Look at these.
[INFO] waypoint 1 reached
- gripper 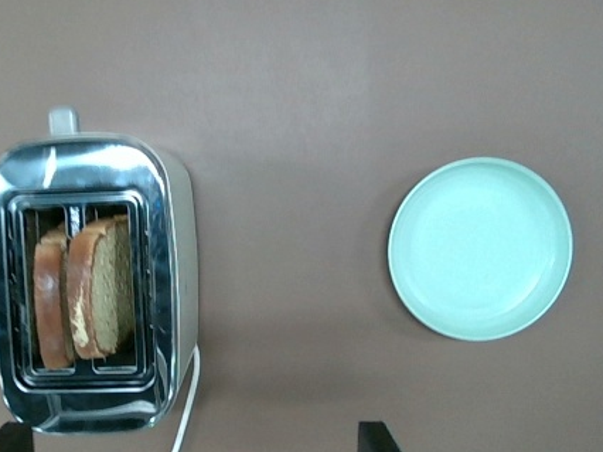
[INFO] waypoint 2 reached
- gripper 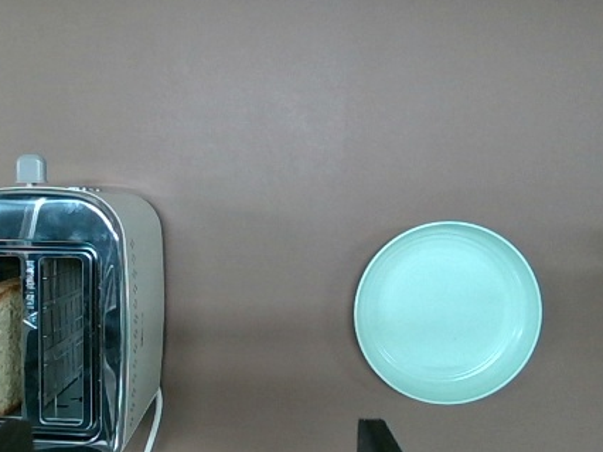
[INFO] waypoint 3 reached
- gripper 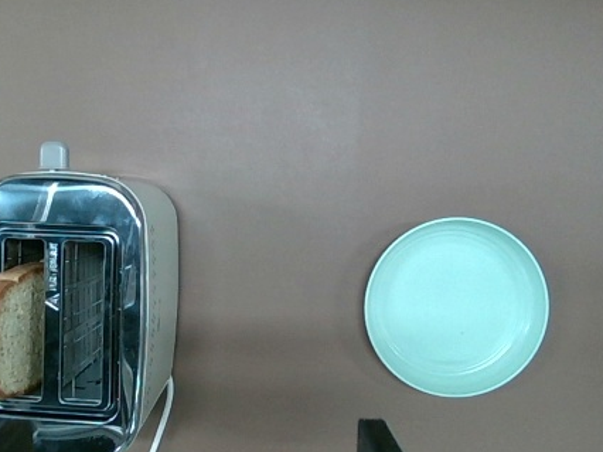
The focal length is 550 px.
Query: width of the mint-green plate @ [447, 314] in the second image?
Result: About 20.0 cm across.
